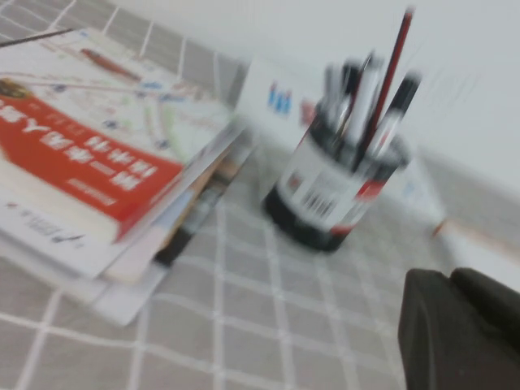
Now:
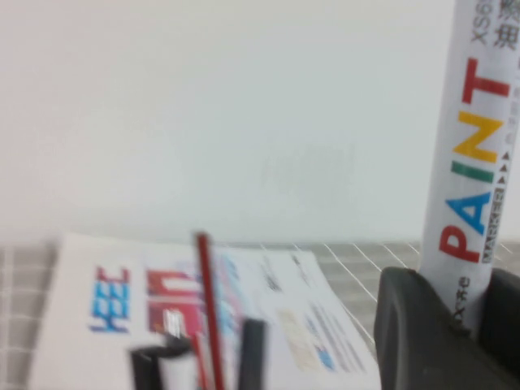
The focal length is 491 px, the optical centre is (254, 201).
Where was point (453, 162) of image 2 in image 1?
out of view
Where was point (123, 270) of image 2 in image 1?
[288, 91]
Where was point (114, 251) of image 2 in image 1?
[281, 80]
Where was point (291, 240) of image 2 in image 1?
[403, 129]
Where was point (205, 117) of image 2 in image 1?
[387, 2]
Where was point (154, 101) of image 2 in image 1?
out of view
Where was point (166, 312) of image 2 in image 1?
hidden
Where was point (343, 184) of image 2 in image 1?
[463, 98]
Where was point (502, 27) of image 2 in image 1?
out of view
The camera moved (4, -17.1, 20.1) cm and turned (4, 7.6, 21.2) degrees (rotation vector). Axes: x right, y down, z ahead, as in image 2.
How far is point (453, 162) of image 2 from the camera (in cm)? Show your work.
Same point in image 1: out of view, so can't triangulate
Estimated depth ≈ 10.2 cm
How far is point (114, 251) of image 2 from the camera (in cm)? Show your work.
Same point in image 1: (281, 80)
Lens distortion: small
With the camera's turn undone = (281, 80) rotated by (-4, -7.6, -21.2) degrees = (178, 125)
Disparity in y = 125 − 251 = -126 px
Pixels from centre = 125 − 201 = -76 px
Depth = (focal length × move down − pixels from centre × move ahead) / disparity = (491 × (-17.1) − (-76) × 20.1) / (-126) = (-8396.1 − (-1527.6)) / (-126) = -6868.5 / (-126) = 54.5 cm
